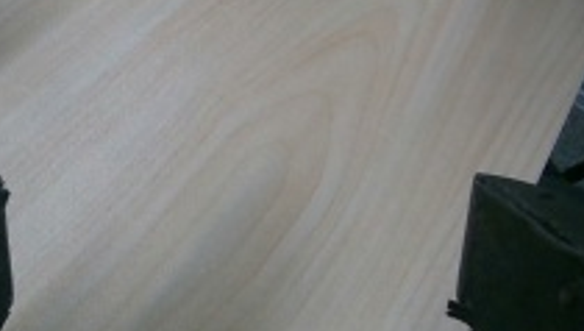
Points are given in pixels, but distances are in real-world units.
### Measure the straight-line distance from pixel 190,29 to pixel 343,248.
7.2 cm

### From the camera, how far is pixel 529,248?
8.4 cm

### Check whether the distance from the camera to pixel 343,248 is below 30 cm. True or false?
True

